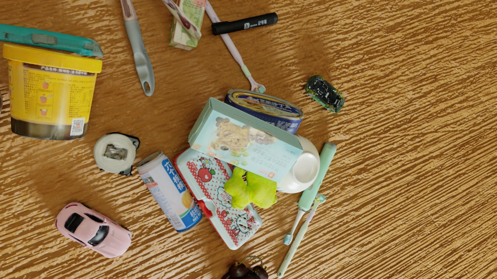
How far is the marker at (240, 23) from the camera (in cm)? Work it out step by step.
Edge pixels: (211, 29), (277, 18)
Real span across the view ≈ 11.8 cm
Span in pixels = sqrt((277 - 211)^2 + (29 - 18)^2) = 67 px
Focal length ≈ 360 px
Distance from the camera = focal length * real span / span in pixels = 360 * 11.8 / 67 = 63.4 cm
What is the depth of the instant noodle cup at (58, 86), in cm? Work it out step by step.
Edge pixels: (8, 70), (101, 70)
Real span across the view ≈ 12.9 cm
Span in pixels = 101 - 8 = 93 px
Distance from the camera = focal length * real span / span in pixels = 360 * 12.9 / 93 = 49.9 cm
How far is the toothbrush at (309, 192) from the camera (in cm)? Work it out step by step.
Edge pixels: (332, 143), (286, 245)
Real span across the view ≈ 22.6 cm
Span in pixels = sqrt((332 - 286)^2 + (245 - 143)^2) = 112 px
Distance from the camera = focal length * real span / span in pixels = 360 * 22.6 / 112 = 72.6 cm
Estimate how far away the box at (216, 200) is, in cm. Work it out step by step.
Edge pixels: (188, 147), (248, 240)
Real span across the view ≈ 19.2 cm
Span in pixels = sqrt((248 - 188)^2 + (240 - 147)^2) = 111 px
Distance from the camera = focal length * real span / span in pixels = 360 * 19.2 / 111 = 62.3 cm
